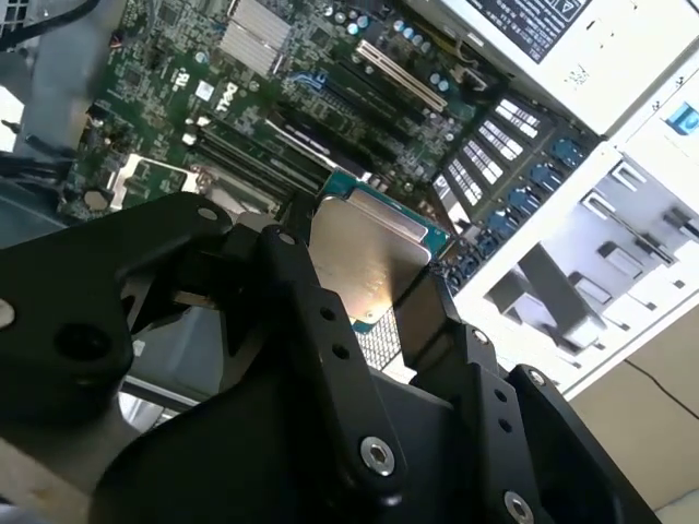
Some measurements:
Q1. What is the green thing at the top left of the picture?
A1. It is a circuit board, covered in slots and small electronic parts.

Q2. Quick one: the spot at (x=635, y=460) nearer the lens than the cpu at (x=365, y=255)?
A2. No.

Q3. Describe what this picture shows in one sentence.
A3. A black robotic gripper holds a square metal-topped processor in front of an open computer case with a green circuit board inside.

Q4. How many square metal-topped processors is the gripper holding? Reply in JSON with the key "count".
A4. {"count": 1}

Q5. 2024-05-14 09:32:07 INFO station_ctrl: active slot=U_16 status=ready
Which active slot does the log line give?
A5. The active slot is U_16.

